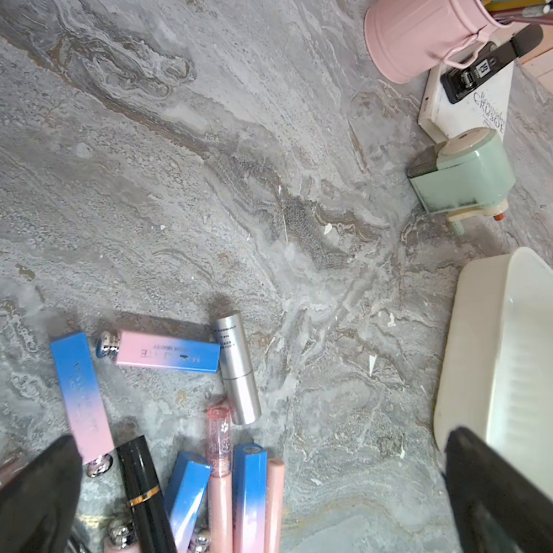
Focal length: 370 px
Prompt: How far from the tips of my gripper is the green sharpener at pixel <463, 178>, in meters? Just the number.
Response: 0.350

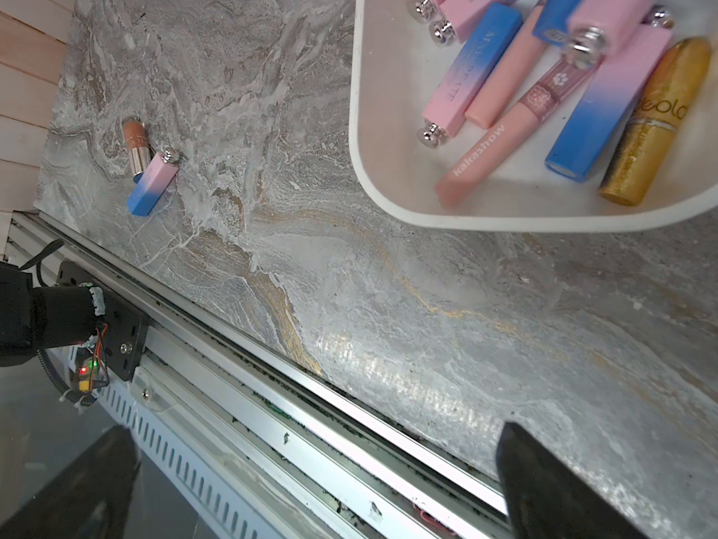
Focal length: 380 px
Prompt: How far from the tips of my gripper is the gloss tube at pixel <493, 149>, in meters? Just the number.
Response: 0.184

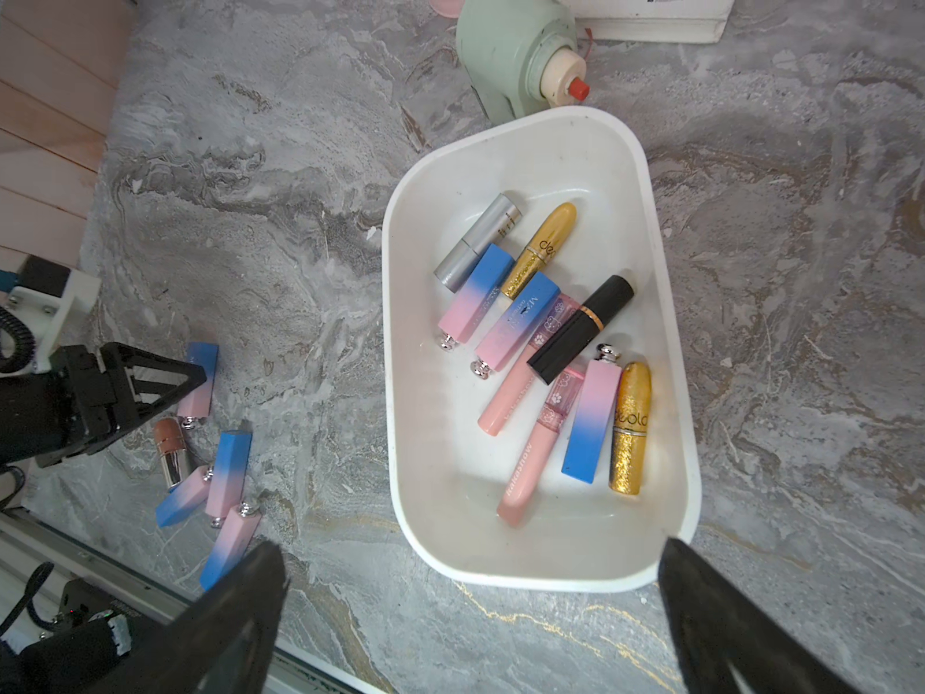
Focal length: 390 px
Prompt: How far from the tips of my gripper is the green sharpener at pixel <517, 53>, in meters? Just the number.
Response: 0.249

